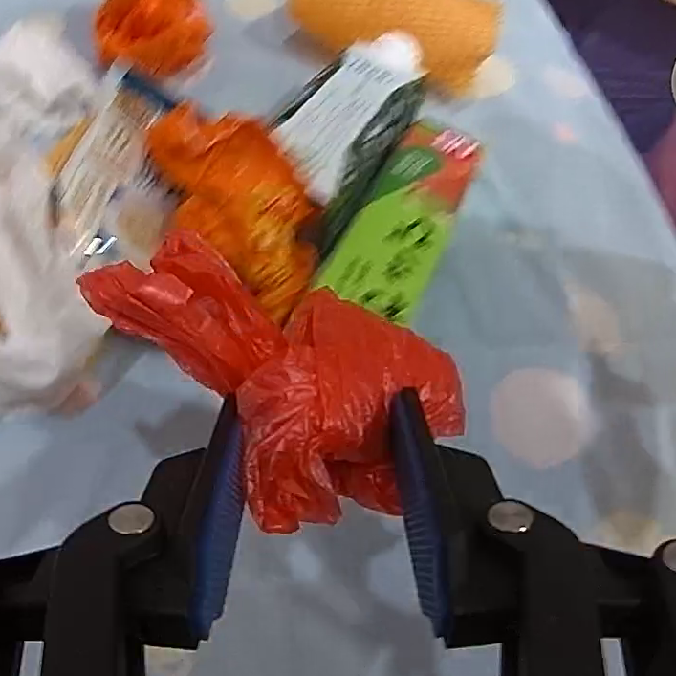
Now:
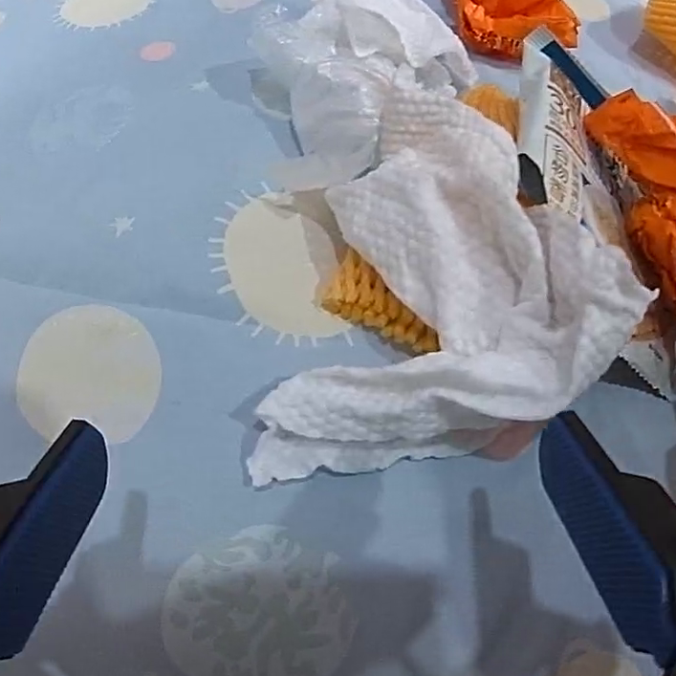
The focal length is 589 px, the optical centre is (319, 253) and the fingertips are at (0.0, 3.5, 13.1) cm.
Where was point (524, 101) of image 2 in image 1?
[88, 129]
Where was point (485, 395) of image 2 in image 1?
[21, 369]
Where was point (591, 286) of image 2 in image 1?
[67, 285]
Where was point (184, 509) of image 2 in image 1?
out of view
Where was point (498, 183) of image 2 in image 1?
[23, 212]
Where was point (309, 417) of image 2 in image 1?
out of view
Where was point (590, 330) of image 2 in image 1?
[72, 318]
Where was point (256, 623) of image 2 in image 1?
out of view
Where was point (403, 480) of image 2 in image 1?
[9, 434]
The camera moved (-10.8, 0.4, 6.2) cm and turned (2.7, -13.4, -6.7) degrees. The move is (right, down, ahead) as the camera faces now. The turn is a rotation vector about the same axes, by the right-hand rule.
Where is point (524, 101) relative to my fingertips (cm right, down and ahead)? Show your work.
Same point in image 1: (88, 129)
Lens distortion: too large to triangulate
Depth ≈ 18.8 cm
Right of the camera ≈ 7.0 cm
Down from the camera ≈ -5.2 cm
Offset = (right, down, depth) - fingertips = (7.0, -5.2, 18.8) - (0.0, 3.5, 13.1) = (7.0, -8.7, 5.7) cm
Between the fingers? no
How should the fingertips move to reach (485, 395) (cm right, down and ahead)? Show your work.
Same point in image 1: (21, 369)
Lens distortion: too large to triangulate
Depth ≈ 14.3 cm
Right of the camera ≈ 4.2 cm
Down from the camera ≈ 3.6 cm
Offset = (right, down, depth) - fingertips = (4.2, 3.6, 14.3) - (0.0, 3.5, 13.1) = (4.2, 0.1, 1.2) cm
Between the fingers? maybe
